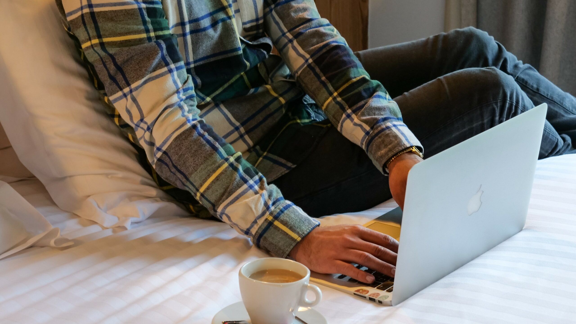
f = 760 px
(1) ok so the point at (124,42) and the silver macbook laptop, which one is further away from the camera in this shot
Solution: the point at (124,42)
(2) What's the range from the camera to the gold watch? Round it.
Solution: 1.4 meters
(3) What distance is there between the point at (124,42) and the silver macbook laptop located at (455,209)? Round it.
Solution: 0.6 meters
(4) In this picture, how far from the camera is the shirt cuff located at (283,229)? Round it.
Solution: 1.3 meters
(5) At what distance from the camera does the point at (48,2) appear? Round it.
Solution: 1.4 meters
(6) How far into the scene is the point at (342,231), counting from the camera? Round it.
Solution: 1.2 meters
